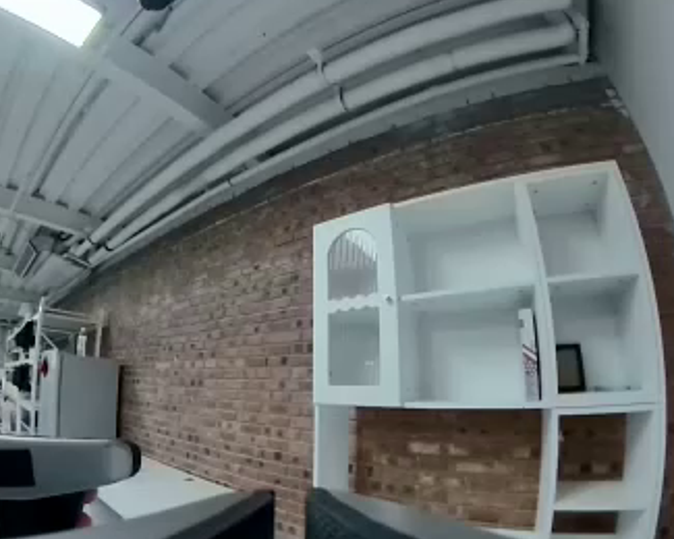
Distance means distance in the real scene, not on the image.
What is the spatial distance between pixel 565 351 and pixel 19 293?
19.680ft

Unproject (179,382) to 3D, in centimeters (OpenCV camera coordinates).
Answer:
(-101.5, 71.0, 175.7)

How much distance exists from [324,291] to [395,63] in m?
1.016

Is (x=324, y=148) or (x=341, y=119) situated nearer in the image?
(x=341, y=119)

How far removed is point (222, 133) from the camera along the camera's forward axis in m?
1.470

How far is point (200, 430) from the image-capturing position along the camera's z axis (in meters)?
1.553

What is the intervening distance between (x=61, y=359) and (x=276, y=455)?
1.816 metres

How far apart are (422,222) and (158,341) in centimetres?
192.4

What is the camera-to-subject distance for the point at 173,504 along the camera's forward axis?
1.023 m

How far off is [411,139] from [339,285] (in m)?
0.860

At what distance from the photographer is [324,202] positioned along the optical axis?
161.0 cm

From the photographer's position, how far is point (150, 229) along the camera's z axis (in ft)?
7.030

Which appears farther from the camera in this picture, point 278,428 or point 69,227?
point 69,227

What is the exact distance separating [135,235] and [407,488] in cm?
252.9

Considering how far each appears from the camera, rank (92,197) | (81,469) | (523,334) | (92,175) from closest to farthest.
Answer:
(81,469), (523,334), (92,175), (92,197)

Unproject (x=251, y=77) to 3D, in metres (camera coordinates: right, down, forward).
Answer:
(-0.425, -1.061, 1.593)

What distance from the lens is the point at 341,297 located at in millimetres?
1030

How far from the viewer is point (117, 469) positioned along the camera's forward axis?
10.8cm

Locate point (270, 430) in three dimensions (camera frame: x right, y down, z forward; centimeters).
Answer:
(-30.8, 76.8, 134.2)

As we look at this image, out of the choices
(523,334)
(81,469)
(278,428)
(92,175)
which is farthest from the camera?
(92,175)

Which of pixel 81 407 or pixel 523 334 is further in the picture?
pixel 81 407

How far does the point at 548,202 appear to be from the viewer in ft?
3.099

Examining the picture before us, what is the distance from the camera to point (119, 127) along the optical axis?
5.665ft
